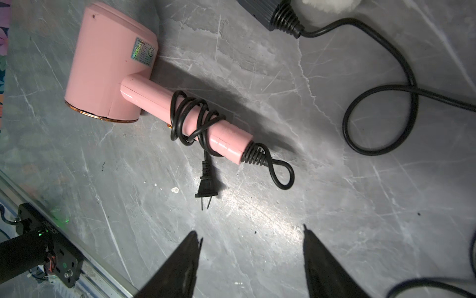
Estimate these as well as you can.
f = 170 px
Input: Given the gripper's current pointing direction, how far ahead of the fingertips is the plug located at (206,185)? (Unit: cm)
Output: I'd say 10.6 centimeters.
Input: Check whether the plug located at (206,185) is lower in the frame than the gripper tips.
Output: No.
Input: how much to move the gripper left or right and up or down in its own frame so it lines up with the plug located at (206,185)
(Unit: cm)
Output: Shift 5.2 centimeters left and 5.1 centimeters down.
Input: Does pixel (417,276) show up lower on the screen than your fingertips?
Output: Yes.
